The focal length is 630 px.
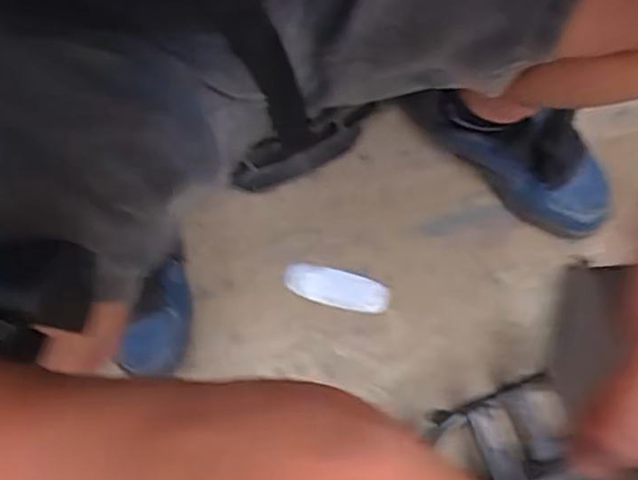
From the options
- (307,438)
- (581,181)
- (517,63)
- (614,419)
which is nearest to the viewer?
(307,438)

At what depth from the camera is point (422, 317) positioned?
2.372ft

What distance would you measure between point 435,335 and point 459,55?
1.255 feet

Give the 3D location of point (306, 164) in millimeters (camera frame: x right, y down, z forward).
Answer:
(-14, -87, 728)

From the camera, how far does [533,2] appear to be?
0.339 metres

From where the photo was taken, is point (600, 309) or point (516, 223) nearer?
point (600, 309)

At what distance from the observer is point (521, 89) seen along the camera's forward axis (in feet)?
1.602

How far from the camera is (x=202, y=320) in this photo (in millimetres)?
687

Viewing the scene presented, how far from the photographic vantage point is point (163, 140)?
393 mm

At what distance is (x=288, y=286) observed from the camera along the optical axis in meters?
0.720

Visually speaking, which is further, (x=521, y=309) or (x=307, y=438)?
(x=521, y=309)

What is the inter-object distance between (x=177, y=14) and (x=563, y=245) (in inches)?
20.13

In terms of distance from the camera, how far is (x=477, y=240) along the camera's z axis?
0.733 m

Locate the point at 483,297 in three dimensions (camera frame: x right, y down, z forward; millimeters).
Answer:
(187, 65, 726)

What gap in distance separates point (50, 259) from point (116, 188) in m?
0.135

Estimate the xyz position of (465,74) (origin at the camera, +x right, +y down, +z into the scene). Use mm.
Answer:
(100, -113, 438)

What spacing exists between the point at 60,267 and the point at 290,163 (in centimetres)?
52.3

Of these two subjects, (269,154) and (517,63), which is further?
(269,154)

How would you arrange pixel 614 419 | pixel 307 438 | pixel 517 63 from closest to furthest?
pixel 307 438 → pixel 614 419 → pixel 517 63

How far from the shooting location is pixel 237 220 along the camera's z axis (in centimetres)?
72.9

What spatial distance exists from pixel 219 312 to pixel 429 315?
0.777 feet

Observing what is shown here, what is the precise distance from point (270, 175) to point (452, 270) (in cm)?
23.6

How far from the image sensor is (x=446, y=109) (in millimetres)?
670
